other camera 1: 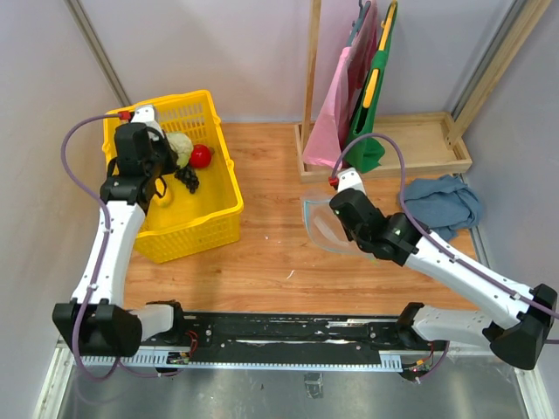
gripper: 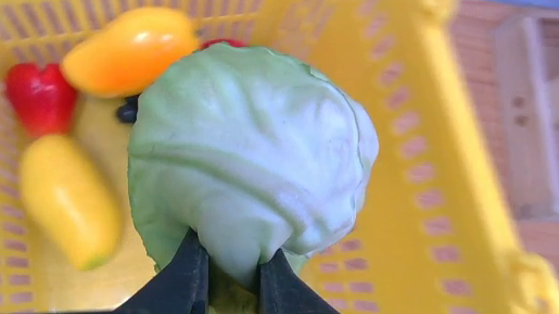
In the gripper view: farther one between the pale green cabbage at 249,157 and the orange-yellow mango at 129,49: the orange-yellow mango
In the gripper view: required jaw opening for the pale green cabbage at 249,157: 8cm
